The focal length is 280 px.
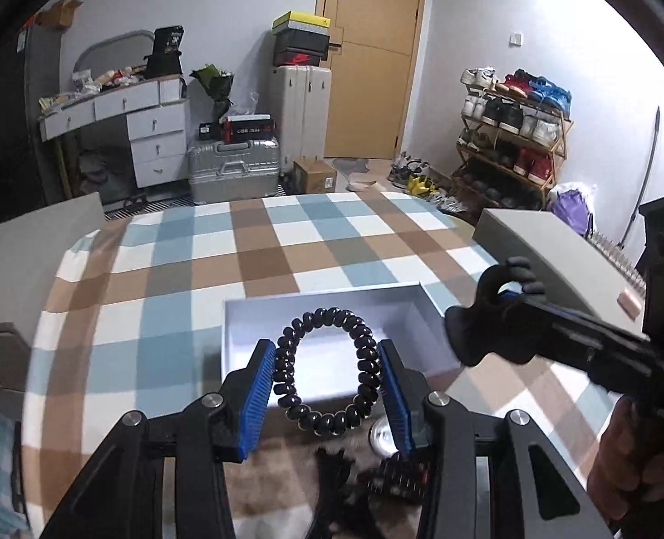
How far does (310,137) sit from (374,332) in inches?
59.41

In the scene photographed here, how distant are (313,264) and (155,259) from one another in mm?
224

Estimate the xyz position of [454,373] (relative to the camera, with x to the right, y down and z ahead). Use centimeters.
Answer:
(9.4, 7.8, 18.8)

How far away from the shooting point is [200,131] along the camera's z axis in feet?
3.949

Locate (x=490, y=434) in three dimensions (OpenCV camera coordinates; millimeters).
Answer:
(48, 48, 63)

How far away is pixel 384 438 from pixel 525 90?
1598 millimetres

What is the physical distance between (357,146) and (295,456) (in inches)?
93.62

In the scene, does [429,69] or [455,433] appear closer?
[455,433]

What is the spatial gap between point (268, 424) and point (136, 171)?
5.484 ft

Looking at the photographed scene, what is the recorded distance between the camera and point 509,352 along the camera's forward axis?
0.095 meters

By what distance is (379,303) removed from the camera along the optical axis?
0.848ft

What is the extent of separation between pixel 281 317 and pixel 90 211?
0.463 metres

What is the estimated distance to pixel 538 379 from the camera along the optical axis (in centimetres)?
24.4

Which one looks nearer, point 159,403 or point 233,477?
point 233,477

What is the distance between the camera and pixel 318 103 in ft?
4.577

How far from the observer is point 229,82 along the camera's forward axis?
1355mm

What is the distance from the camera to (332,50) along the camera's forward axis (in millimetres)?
1599

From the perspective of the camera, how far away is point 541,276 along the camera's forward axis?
37.7 centimetres

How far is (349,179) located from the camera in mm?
1815

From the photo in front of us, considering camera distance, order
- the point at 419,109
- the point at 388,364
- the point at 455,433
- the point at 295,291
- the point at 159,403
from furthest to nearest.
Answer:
the point at 419,109, the point at 295,291, the point at 159,403, the point at 388,364, the point at 455,433

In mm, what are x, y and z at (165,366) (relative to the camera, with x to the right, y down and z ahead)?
(-156, 91, 217)

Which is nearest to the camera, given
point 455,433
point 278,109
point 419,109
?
point 455,433

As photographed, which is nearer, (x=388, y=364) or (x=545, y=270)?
(x=388, y=364)
